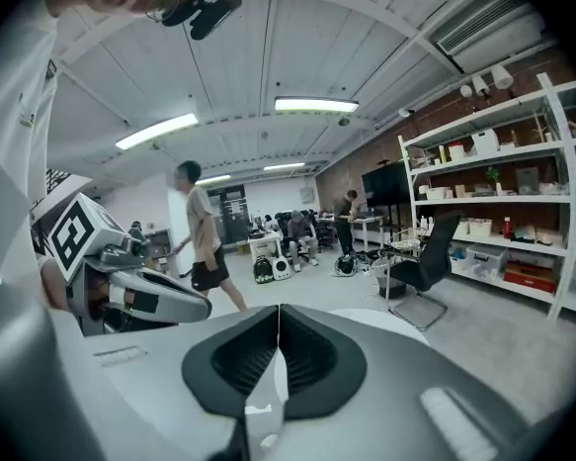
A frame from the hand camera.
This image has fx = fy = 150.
[INFO] point (x=230, y=274) depth value: 2.93 metres
[INFO] camera-to-point (x=176, y=149) distance: 2.22 metres
[INFO] estimated depth of point (x=245, y=143): 2.86 metres
[INFO] point (x=230, y=274) → point (x=217, y=197) length: 2.81 metres
[INFO] camera depth of point (x=226, y=295): 2.07 metres
[INFO] point (x=217, y=197) or point (x=300, y=287) farther away: point (x=217, y=197)
[INFO] point (x=319, y=209) camera distance: 5.13 metres
